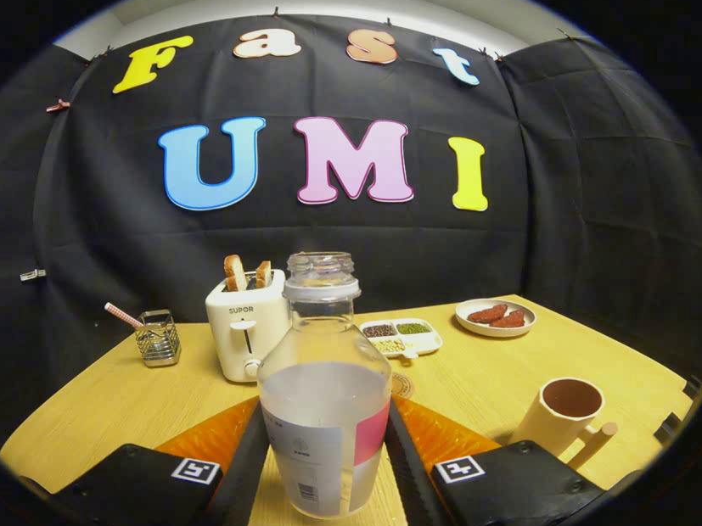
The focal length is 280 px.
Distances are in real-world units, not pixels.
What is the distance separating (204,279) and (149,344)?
298 mm

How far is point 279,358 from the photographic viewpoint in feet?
0.362

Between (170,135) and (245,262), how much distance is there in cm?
49.6

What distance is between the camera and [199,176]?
2.084ft

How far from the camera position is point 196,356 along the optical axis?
466 mm

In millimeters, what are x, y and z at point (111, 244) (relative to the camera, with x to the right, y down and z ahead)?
(-674, -78, 573)

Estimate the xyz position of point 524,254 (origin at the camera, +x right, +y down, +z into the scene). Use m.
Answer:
(0.751, -0.059, 1.041)

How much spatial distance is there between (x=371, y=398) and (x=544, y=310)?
76.2 cm

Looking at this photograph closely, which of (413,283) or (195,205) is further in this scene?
(413,283)

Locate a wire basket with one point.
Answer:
(159, 338)

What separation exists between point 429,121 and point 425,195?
1.040 ft

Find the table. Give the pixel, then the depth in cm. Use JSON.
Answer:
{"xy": [121, 400], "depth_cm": 28.7}

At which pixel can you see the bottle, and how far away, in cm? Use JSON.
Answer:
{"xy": [324, 388], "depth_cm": 9.8}

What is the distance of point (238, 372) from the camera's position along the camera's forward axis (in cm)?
37.4

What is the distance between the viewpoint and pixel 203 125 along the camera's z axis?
0.614m

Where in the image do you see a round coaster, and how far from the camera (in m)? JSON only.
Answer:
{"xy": [404, 384], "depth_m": 0.382}

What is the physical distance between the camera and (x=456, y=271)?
91.8 cm

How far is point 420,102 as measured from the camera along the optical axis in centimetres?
80.3

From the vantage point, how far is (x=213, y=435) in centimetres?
8.5

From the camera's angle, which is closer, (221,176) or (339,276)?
(339,276)

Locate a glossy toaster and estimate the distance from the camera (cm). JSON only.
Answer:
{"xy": [244, 327], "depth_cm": 35.7}

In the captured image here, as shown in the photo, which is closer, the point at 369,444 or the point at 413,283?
the point at 369,444

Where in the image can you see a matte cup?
(567,416)
